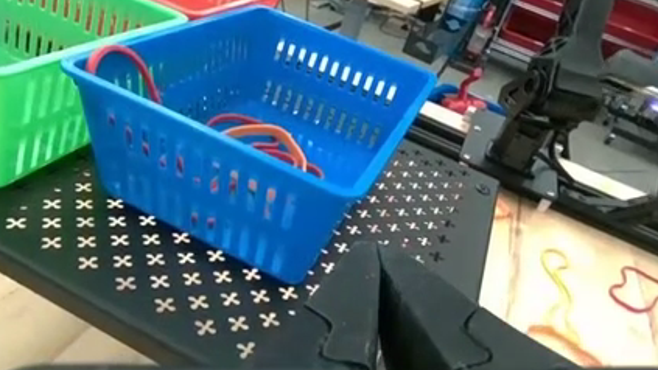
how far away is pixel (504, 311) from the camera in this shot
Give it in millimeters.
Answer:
430 mm
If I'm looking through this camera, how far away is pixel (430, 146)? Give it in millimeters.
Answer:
637 mm
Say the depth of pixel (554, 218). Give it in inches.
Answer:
23.5 in
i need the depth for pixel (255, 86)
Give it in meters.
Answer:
0.299 m
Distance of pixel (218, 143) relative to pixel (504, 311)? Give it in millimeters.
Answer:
350 mm
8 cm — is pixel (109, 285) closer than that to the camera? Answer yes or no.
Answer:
no
